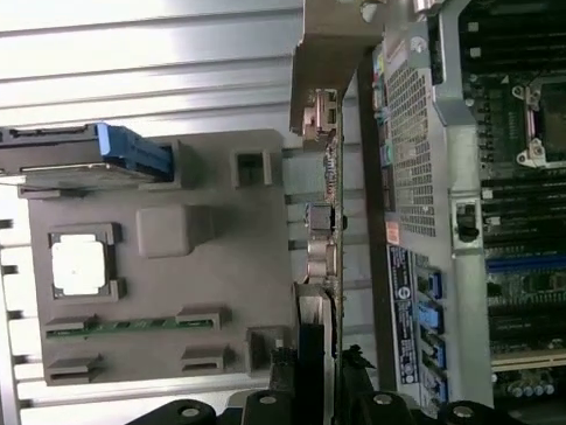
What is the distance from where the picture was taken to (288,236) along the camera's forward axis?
0.40 m

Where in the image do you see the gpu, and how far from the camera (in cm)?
[323,252], 14.8 cm

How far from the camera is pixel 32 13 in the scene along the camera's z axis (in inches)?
15.92

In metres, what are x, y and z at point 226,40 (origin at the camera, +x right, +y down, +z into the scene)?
(-0.048, -0.148, 0.401)

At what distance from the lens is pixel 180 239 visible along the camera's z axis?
0.26 metres

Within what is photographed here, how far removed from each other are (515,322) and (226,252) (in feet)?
0.83

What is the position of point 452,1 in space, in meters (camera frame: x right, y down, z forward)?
(0.091, -0.113, 0.244)

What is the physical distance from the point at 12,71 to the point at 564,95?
0.47m

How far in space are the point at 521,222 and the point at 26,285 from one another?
0.43 m

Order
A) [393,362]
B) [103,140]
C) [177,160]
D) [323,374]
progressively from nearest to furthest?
[323,374]
[103,140]
[177,160]
[393,362]

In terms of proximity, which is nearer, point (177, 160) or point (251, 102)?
point (177, 160)

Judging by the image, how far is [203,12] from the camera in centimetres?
40.0

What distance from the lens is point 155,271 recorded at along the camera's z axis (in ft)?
1.30

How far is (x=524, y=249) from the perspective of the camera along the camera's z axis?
37.9 centimetres

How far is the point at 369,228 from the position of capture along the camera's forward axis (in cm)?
38.4

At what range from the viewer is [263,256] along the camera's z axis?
0.40 m

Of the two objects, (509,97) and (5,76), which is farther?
(5,76)

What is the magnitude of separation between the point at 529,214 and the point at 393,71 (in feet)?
0.57
